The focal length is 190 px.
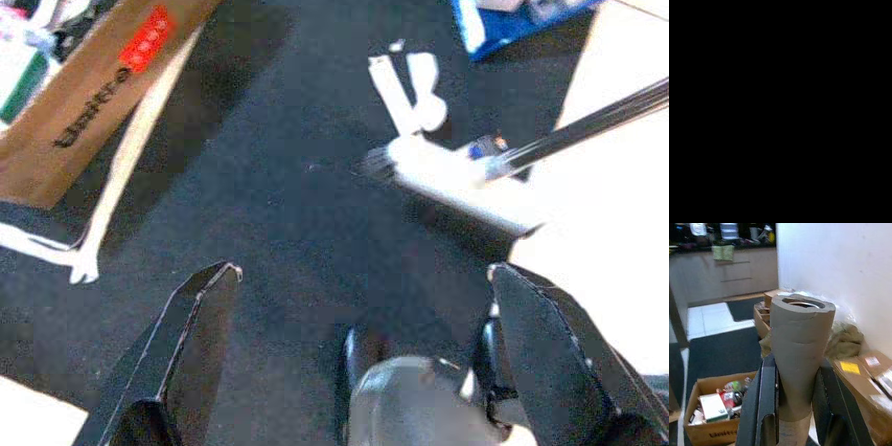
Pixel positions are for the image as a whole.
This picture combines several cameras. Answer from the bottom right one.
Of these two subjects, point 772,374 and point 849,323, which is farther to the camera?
point 849,323

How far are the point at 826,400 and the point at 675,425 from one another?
50.26 inches

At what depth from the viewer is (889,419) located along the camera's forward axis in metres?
0.756

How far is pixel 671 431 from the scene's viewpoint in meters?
1.041

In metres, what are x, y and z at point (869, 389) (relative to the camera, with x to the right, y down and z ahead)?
(0.418, 0.255, 0.891)

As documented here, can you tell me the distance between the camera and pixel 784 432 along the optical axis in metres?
0.101

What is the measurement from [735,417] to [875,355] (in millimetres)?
833

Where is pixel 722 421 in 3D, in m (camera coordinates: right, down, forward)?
(-0.271, 0.407, 0.881)

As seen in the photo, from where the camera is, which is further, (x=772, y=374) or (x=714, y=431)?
(x=714, y=431)

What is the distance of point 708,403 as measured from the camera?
101.8cm

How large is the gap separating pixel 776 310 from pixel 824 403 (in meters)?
0.040

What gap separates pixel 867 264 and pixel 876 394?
683 mm

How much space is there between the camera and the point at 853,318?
1201mm

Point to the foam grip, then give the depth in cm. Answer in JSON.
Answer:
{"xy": [797, 357], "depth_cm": 7.5}

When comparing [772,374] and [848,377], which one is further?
[848,377]

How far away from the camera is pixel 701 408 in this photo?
3.333ft

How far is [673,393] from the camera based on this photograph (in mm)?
1074

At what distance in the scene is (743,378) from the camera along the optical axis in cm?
114.5
